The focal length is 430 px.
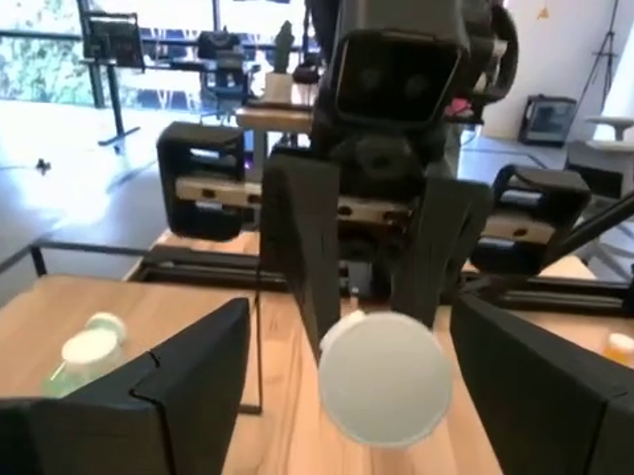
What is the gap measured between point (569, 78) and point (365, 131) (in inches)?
216.92

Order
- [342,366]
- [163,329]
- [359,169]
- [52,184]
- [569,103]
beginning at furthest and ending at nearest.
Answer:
[569,103] > [52,184] > [163,329] > [359,169] > [342,366]

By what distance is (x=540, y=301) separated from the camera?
2.041ft

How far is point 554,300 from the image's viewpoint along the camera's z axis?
0.63m

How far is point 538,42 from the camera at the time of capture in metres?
4.52

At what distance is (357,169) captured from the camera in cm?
18.0

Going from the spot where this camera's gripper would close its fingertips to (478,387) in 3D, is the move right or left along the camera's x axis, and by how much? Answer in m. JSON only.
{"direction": "right", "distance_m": 0.026}

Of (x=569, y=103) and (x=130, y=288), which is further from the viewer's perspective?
(x=569, y=103)

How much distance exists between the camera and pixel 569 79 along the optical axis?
4.67m

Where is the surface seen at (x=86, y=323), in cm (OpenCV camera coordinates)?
(-17.8, 6.7, 32.5)

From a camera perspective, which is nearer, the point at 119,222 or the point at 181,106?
the point at 119,222

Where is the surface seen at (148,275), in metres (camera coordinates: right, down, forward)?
(-0.252, 0.056, 0.634)

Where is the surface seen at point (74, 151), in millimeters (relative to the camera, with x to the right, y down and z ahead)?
(-2159, -770, 3756)

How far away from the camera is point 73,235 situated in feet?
7.99

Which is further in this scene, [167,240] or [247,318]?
[167,240]

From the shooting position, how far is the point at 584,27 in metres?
4.42

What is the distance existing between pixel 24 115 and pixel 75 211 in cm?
233.8

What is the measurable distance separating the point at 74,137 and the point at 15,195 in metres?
1.20

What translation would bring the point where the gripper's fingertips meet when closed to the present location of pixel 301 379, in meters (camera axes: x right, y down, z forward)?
(-0.026, 0.141, 0.373)

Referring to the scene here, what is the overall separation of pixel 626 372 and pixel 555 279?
68.9cm

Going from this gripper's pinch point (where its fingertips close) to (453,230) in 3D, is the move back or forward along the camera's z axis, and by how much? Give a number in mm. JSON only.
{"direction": "forward", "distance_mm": 49}

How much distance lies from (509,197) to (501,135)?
5.34m

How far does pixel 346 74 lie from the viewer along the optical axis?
0.16m

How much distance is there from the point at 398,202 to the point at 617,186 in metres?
2.27

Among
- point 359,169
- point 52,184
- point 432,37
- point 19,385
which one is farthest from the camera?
point 52,184

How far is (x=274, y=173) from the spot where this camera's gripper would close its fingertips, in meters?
0.08

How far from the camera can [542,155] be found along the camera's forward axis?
4686 mm
